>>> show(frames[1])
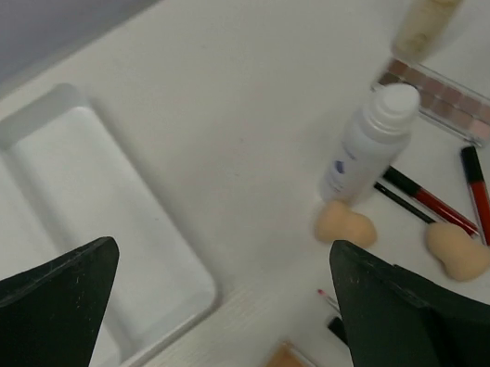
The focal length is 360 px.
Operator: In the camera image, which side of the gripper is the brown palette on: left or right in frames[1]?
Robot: Right
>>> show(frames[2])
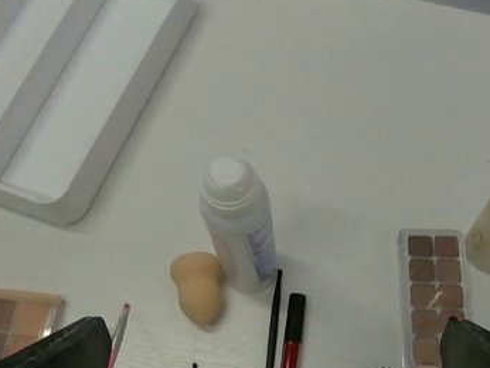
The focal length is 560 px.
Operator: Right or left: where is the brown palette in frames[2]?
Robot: Right
